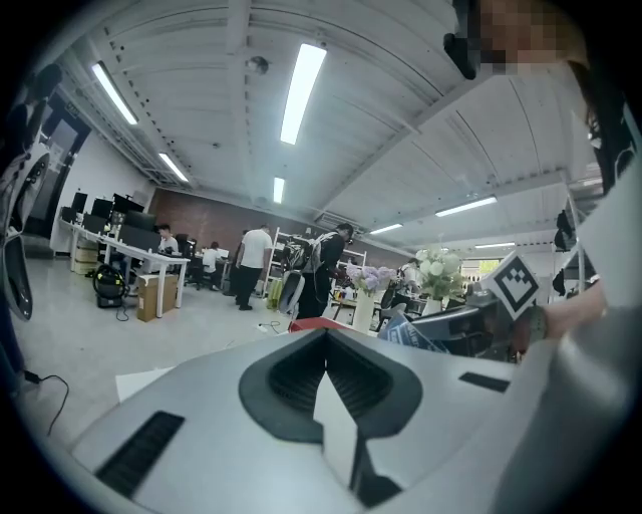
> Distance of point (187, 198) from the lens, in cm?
342.7 cm
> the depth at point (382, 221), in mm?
4522 mm
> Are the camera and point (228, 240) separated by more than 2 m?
yes
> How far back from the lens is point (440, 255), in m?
0.404 m
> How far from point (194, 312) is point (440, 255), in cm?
281.0 cm
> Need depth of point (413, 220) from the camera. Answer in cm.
343.9 cm
